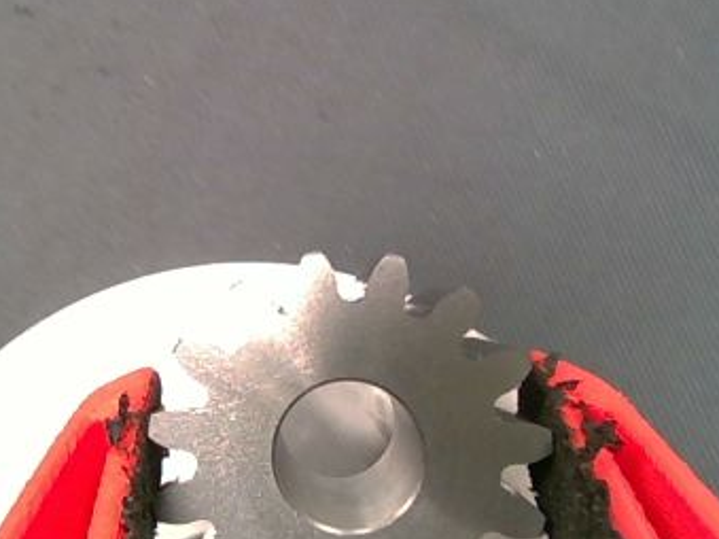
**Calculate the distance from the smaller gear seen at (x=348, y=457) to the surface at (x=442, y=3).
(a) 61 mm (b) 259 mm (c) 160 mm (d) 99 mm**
d

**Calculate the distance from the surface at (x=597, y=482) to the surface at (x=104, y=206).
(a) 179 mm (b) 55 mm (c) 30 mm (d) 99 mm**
d

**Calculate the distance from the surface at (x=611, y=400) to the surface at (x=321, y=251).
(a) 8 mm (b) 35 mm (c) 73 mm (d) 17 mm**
c

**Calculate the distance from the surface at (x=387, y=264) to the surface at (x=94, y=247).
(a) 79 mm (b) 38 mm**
a

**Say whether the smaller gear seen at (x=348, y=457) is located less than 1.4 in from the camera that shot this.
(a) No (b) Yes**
a

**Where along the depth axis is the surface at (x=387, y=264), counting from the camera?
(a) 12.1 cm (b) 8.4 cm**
b

